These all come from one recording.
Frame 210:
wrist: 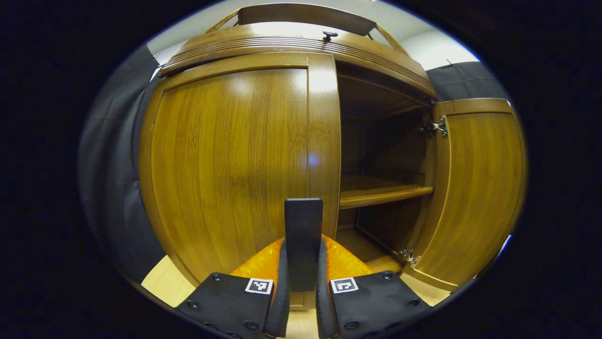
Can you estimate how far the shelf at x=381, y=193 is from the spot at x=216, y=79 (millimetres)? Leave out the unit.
334
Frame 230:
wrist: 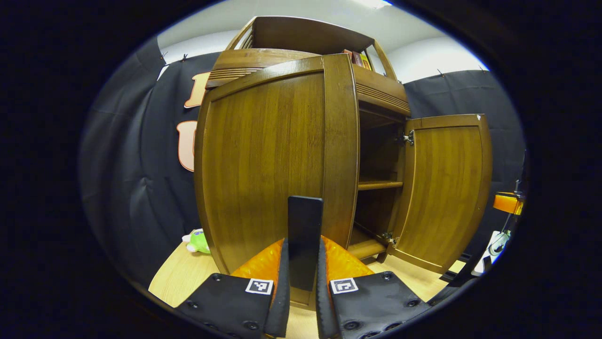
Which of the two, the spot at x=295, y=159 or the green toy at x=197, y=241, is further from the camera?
green toy at x=197, y=241
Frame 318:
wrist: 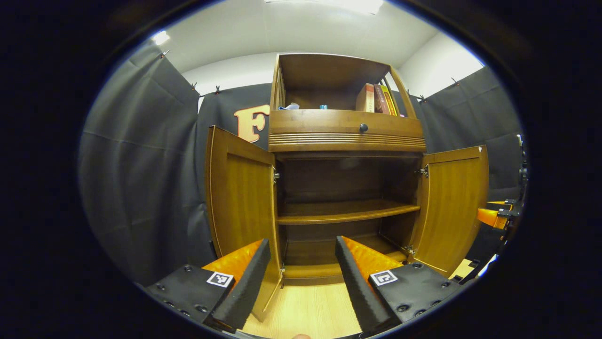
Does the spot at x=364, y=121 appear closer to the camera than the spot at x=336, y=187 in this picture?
Yes
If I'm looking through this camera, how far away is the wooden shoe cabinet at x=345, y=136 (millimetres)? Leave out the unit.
446
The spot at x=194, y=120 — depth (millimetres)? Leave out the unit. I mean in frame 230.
682
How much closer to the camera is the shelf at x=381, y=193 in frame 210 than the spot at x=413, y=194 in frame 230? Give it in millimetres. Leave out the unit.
139
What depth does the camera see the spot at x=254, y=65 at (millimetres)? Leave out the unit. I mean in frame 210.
153
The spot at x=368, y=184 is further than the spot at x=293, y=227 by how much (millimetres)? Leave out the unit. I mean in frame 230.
247
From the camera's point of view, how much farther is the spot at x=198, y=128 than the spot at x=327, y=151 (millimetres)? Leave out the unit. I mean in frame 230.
84
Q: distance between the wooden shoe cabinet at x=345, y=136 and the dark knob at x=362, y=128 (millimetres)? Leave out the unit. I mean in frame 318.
66
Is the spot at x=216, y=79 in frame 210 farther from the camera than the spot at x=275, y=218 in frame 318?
No
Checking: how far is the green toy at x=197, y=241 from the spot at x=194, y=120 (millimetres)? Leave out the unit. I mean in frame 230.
733
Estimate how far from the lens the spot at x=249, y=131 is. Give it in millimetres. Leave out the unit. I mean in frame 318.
1017
